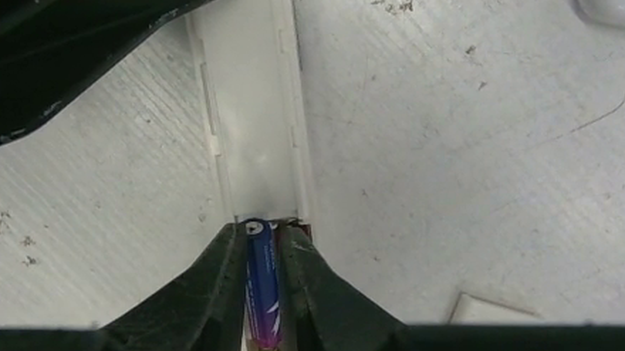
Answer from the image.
After a quarter turn clockwise of the image, which of the blue battery at (262,293) or the white remote control lies closer to the right edge?
the white remote control
With y measured upward from the image's bottom edge, is the y of the white remote control greater than the y of the blue battery at (262,293)?
yes
